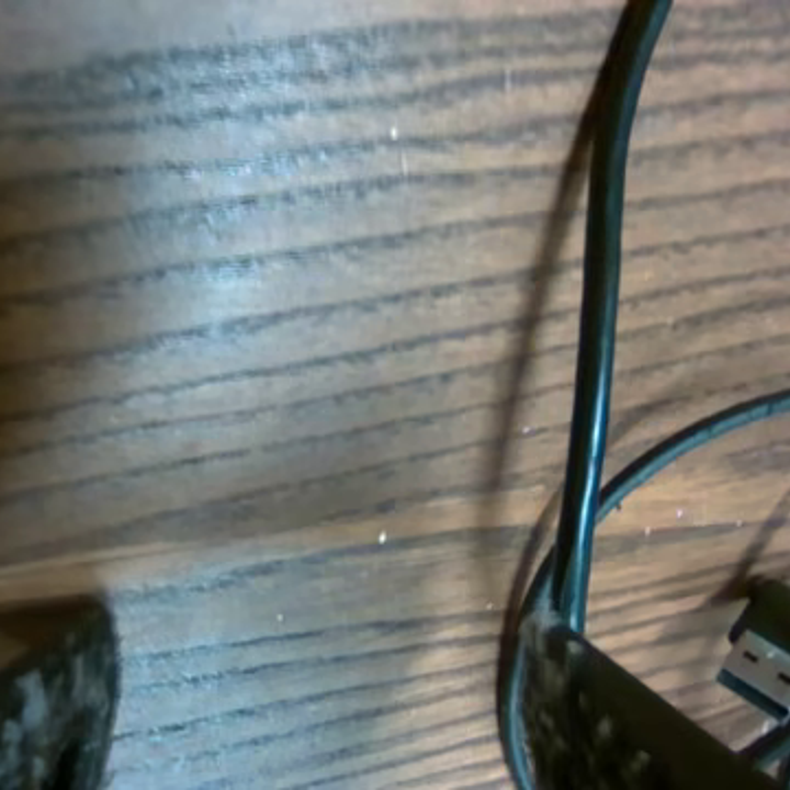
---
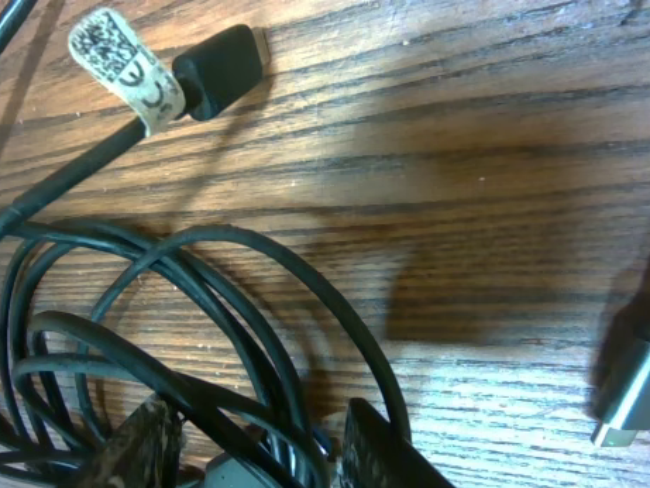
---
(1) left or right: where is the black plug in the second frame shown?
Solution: Left
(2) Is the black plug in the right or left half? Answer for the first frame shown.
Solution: Right
